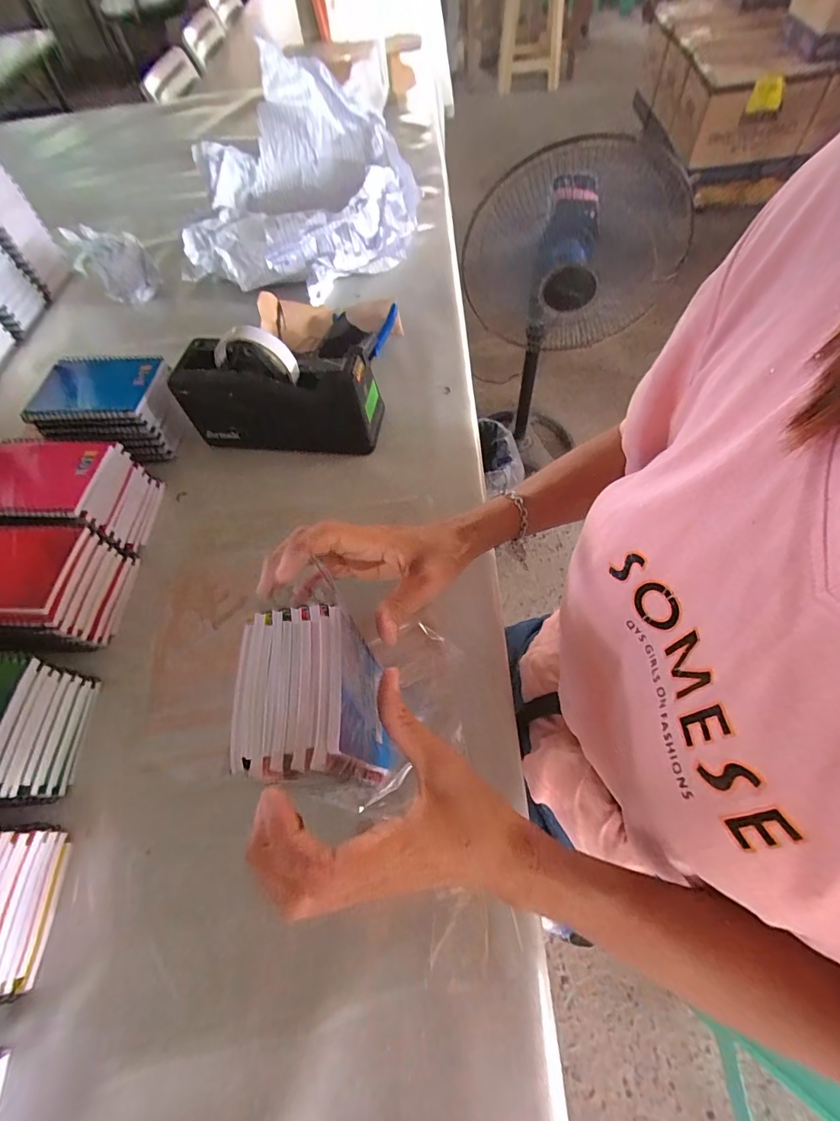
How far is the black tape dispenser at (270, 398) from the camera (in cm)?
48.6
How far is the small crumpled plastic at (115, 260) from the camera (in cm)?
68.1
